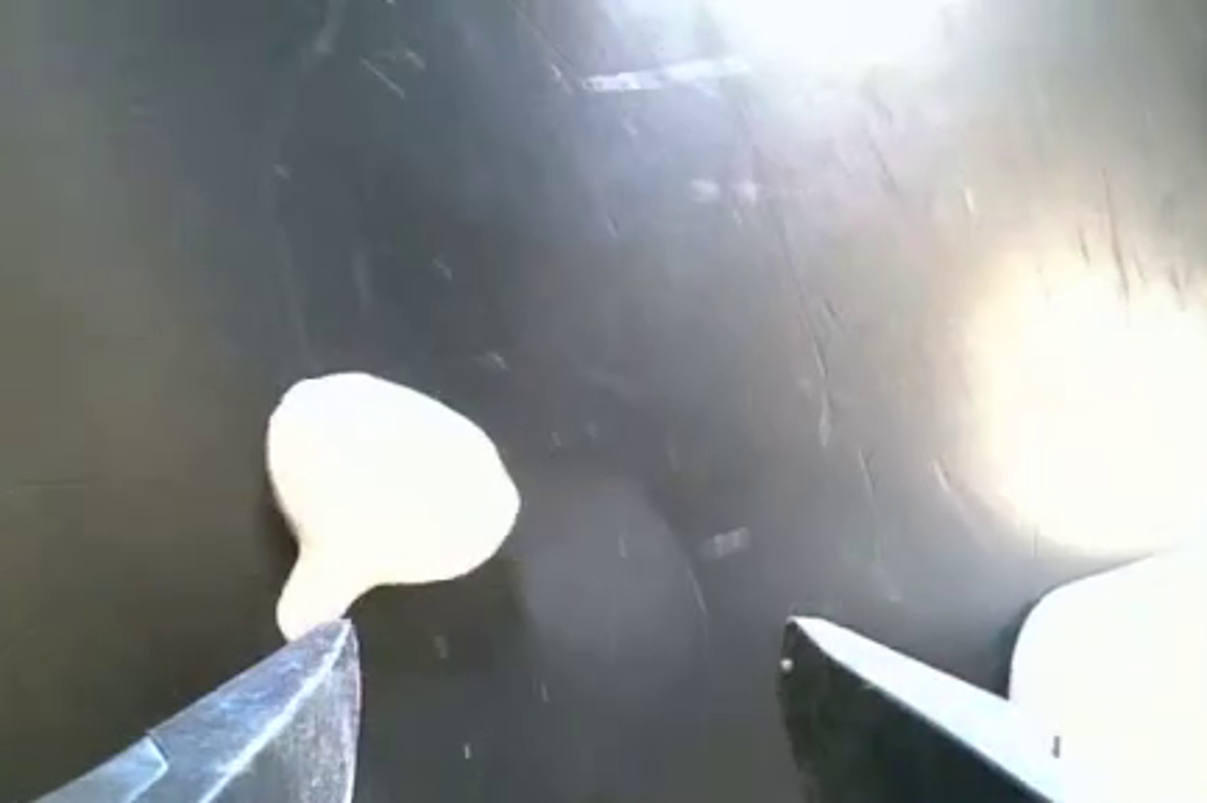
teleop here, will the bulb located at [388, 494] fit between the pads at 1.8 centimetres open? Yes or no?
No
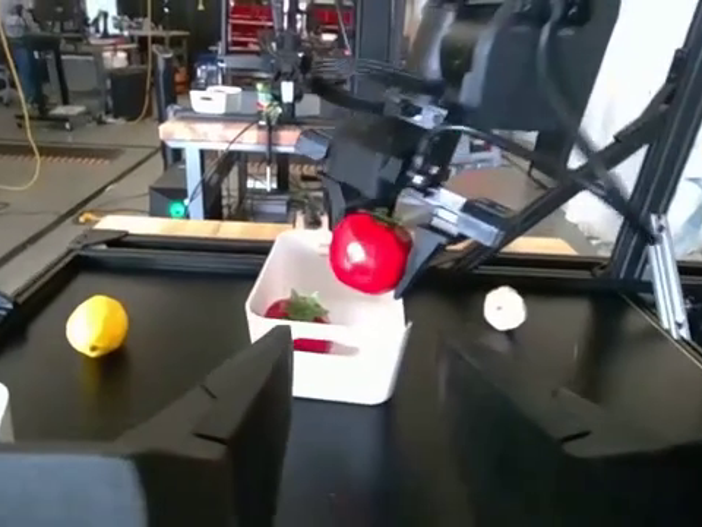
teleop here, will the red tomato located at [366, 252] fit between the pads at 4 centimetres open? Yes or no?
No
